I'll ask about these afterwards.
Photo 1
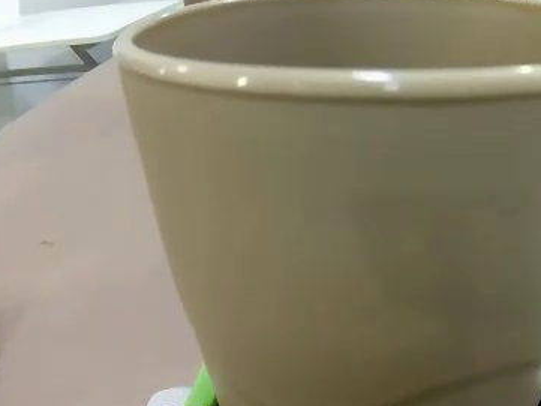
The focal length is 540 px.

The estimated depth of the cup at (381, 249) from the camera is 5.7 cm.
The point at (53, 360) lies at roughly 25.0 cm from the camera.
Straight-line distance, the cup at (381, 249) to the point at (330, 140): 1.4 cm.
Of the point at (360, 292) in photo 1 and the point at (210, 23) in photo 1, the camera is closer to the point at (360, 292) in photo 1.
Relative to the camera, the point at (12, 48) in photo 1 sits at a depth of 114.1 cm.
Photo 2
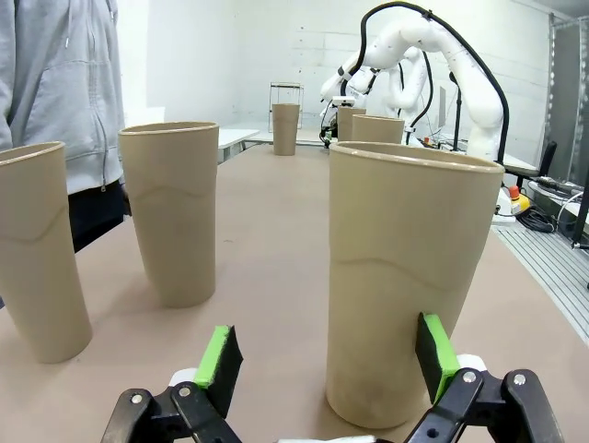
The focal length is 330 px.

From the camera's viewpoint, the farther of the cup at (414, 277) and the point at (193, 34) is the point at (193, 34).
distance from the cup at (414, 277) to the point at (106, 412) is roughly 20.5 cm
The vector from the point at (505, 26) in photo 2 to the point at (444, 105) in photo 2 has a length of 168.9 cm.
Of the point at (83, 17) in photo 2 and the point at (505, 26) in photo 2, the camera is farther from the point at (505, 26) in photo 2.
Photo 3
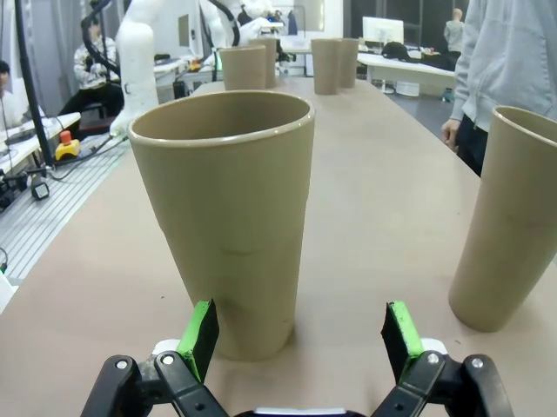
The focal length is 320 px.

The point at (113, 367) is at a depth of 8.0 cm.
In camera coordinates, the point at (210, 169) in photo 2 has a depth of 26.4 cm.
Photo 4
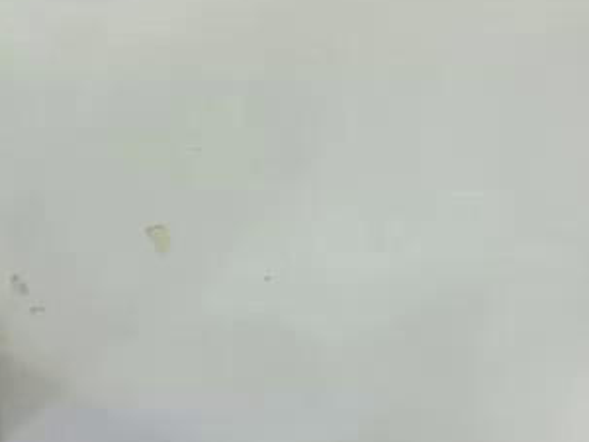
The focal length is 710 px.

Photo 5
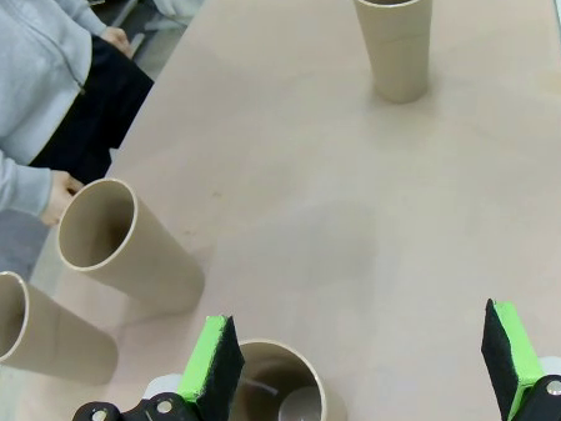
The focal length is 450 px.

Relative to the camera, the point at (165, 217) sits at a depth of 54.9 cm.
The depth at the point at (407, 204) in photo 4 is 24.8 cm.
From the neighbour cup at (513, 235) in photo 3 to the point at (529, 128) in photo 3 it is 8.9 cm.
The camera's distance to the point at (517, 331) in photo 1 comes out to 6.6 cm.
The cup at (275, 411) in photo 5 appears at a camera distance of 38.9 cm.
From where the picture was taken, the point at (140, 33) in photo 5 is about 240.7 cm away.
